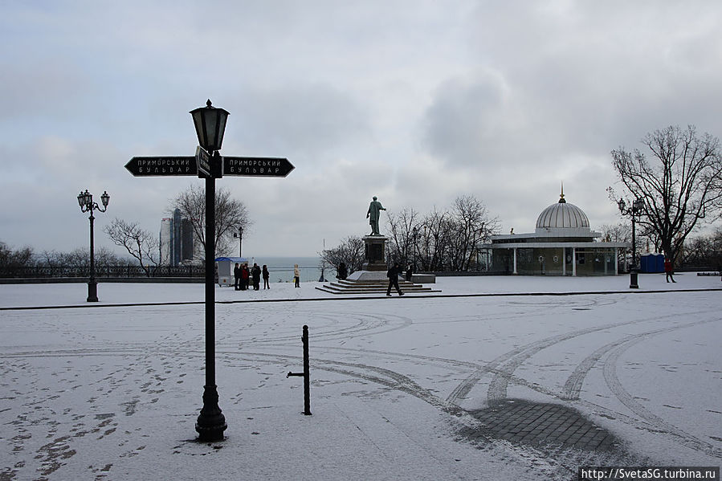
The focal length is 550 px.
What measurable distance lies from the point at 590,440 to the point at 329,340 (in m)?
7.44

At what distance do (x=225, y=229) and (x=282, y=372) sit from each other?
5013 cm

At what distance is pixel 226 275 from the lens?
37.1 m

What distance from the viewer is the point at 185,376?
8.81m

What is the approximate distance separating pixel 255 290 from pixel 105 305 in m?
11.1

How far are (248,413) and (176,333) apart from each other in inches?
311

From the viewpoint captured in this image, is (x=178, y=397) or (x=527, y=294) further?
(x=527, y=294)

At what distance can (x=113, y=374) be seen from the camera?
892cm

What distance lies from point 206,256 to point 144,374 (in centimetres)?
405

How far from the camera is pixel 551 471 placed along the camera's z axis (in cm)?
486

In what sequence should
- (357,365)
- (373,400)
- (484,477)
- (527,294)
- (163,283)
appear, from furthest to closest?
(163,283) > (527,294) > (357,365) > (373,400) > (484,477)

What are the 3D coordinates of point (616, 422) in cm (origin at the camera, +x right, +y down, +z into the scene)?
(287, 205, 621)

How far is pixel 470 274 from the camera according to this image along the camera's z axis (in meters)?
50.7

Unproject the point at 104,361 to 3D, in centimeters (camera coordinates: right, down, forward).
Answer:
(-467, 221, 1007)

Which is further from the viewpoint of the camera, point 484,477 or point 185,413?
point 185,413

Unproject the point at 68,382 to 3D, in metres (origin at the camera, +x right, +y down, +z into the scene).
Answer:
(-4.40, 2.14, 8.32)

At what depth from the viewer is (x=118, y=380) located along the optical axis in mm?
8500

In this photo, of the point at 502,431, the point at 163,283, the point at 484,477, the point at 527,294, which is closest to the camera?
the point at 484,477

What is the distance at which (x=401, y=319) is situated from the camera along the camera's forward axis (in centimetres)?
1689

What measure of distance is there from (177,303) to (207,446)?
18.9m

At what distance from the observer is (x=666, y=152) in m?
52.1

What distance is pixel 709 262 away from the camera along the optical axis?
6562 centimetres

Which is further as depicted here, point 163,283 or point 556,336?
point 163,283
